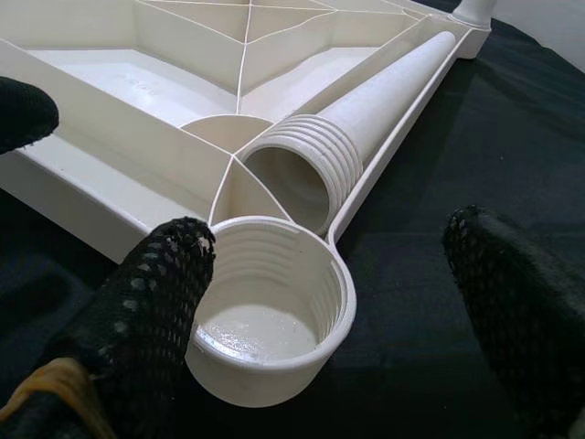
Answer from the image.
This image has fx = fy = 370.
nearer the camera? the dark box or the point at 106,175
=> not in this picture
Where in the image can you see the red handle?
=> not visible
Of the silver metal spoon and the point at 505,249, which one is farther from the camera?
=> no silver metal spoon in view
Determine whether the empty threaded corner socket or the point at 473,15 is closer to the camera.
=> the empty threaded corner socket
